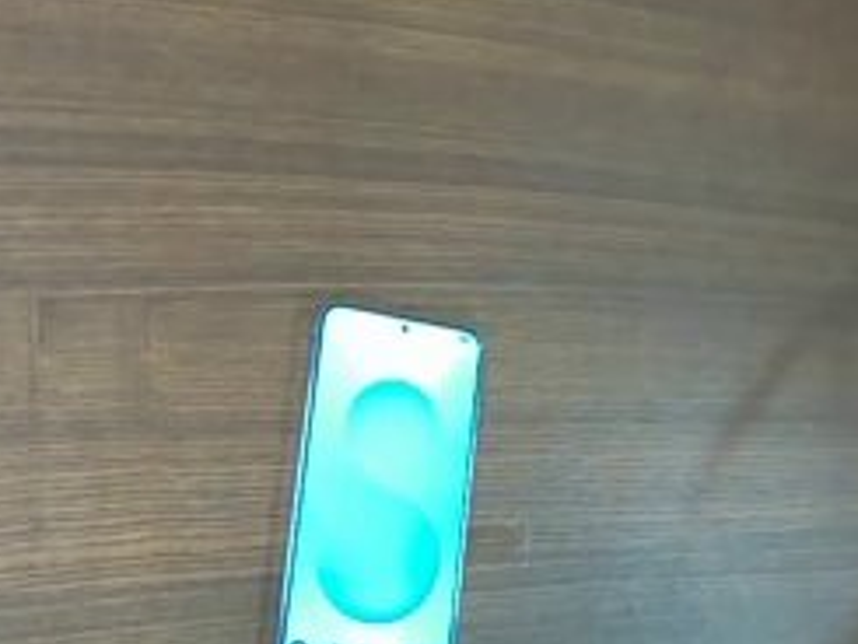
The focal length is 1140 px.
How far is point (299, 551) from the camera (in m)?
0.424
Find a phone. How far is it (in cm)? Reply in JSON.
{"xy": [393, 397], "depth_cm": 44.7}
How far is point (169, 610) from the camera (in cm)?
40.6
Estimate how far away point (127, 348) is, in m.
0.408
